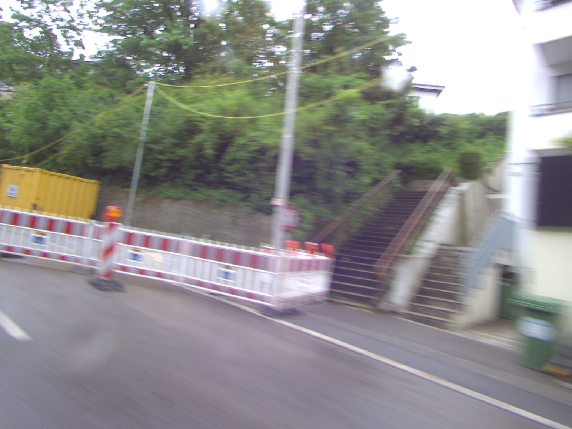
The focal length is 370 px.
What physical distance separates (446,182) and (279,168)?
10010mm

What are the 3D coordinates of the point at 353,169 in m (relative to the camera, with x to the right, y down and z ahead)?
(2.45, -1.56, 13.10)

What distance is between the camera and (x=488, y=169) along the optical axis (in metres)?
16.4

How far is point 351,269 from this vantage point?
9872mm

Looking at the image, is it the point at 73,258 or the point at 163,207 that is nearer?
the point at 73,258

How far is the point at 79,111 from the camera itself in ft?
51.2

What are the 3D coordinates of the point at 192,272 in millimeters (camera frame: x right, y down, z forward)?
(-2381, 1423, 9392)

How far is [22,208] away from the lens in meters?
13.2

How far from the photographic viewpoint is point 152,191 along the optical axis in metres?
14.3

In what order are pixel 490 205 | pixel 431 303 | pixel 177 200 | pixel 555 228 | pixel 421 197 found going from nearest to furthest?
1. pixel 555 228
2. pixel 431 303
3. pixel 177 200
4. pixel 421 197
5. pixel 490 205

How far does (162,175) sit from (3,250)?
6.12 metres

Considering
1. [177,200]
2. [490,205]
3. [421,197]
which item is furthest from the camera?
[490,205]

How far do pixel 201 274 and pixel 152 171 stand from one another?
6.38 m

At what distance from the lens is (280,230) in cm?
942

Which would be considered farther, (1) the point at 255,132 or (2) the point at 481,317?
(1) the point at 255,132

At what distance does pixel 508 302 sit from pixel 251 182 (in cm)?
774

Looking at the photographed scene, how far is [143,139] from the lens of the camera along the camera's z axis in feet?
43.9

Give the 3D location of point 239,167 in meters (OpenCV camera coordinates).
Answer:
(-1.43, -1.38, 11.31)

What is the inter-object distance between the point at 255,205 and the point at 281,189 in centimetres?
177

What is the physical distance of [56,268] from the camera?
1361 cm

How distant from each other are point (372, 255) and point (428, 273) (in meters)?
1.91

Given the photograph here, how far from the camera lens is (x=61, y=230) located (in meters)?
8.12

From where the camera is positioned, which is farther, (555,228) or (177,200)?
(177,200)
